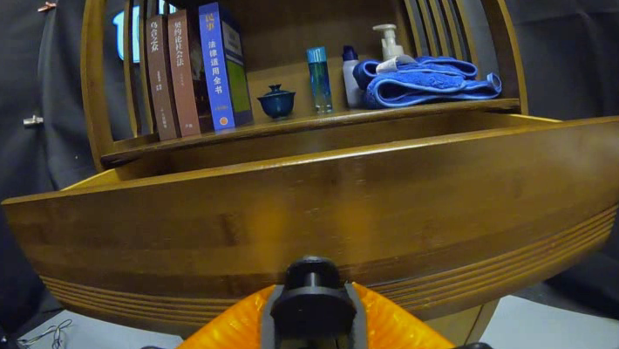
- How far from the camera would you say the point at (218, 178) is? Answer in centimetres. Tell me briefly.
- The point at (218, 178) sits about 12.3 cm away.
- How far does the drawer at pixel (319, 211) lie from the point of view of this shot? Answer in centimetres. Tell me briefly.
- 12.7 cm.
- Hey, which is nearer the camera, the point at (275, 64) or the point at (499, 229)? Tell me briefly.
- The closer one is the point at (499, 229).
